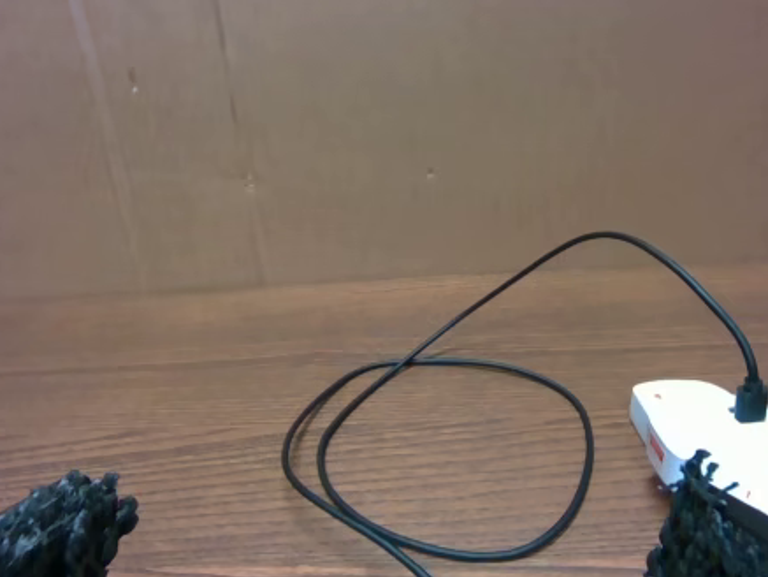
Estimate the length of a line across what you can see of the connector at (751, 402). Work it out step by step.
Real size ~ 2.3 cm
Endpoints: (749, 421), (755, 378)
Size in pixels = sqrt((755 - 749)**2 + (421 - 378)**2) = 43 px
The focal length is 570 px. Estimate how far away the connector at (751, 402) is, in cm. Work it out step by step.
Depth = focal length * real size / size in pixels = 570 * 2.3 / 43 = 30.5 cm
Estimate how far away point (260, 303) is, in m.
0.612
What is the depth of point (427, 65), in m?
0.552
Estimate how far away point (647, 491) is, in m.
0.334
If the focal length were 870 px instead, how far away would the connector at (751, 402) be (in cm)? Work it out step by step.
Depth = focal length * real size / size in pixels = 870 * 2.3 / 43 = 46.5 cm
